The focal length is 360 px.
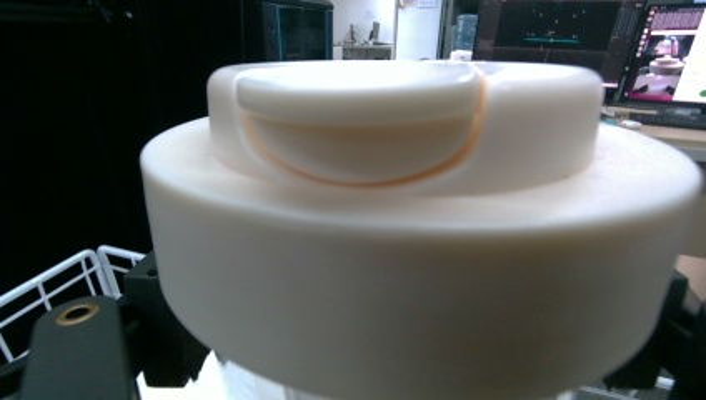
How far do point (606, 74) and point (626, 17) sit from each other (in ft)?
0.67

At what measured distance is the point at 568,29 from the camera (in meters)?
1.45

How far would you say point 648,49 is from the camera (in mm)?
1383

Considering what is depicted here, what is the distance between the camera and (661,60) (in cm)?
138.1

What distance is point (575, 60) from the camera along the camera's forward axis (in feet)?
4.86

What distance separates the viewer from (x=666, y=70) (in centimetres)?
138.6

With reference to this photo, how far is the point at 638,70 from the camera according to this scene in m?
1.42

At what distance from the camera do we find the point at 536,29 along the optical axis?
1489 millimetres

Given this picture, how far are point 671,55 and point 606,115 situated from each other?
1.062 feet

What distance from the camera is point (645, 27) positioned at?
1.36m

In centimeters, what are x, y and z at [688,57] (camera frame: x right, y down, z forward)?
(125.7, -53.1, 134.8)

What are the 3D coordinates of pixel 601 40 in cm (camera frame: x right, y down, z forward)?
(99.1, -63.1, 142.6)

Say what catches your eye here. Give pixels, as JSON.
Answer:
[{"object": "raised flip cap", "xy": [358, 92]}, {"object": "broad cream-white plastic lid", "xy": [420, 242]}]
